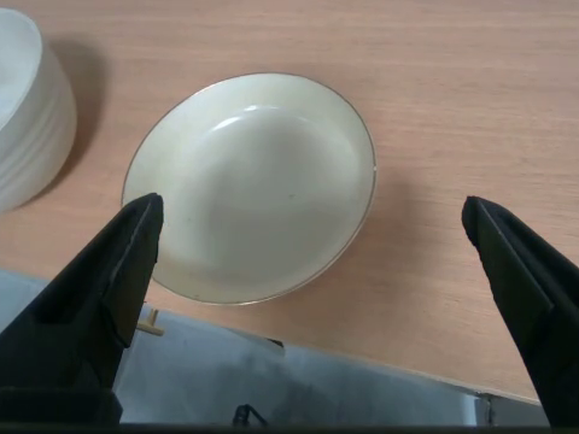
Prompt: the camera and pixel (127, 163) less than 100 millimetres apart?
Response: nope

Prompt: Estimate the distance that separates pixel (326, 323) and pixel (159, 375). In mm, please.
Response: I get 955 millimetres.

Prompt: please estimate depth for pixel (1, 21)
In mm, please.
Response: Depth: 281 millimetres.

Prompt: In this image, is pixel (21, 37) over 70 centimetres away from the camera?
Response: nope

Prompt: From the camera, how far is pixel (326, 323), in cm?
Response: Around 21.0 centimetres.

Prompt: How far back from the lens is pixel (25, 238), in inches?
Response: That's 11.0 inches.

